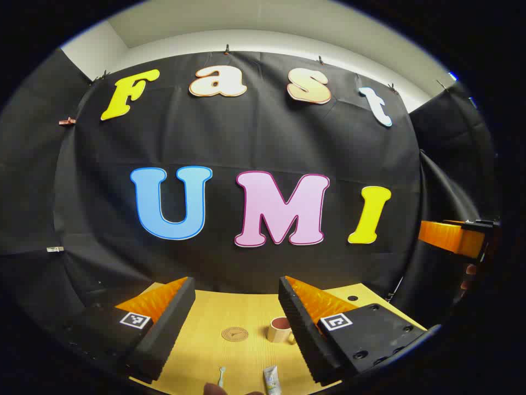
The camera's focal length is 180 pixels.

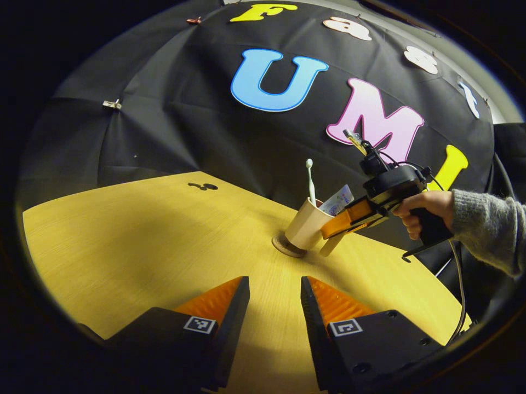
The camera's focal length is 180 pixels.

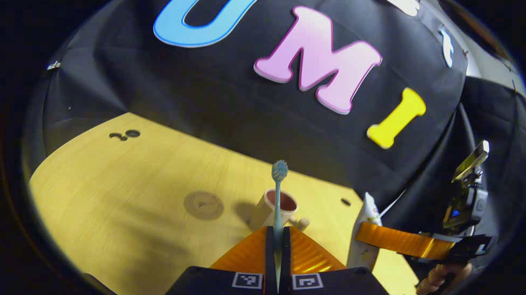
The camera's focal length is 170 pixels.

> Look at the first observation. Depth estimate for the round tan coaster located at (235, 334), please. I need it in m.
0.429
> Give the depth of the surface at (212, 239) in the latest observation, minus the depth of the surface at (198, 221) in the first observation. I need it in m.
-0.314
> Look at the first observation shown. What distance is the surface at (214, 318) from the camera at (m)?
0.504
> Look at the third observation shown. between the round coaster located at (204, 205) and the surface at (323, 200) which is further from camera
surface at (323, 200)
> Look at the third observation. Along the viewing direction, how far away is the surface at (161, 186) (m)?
0.348
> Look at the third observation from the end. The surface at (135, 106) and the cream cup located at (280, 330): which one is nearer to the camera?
cream cup located at (280, 330)
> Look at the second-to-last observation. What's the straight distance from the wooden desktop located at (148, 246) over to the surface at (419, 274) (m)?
0.895
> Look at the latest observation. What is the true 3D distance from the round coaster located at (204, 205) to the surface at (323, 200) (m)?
0.444
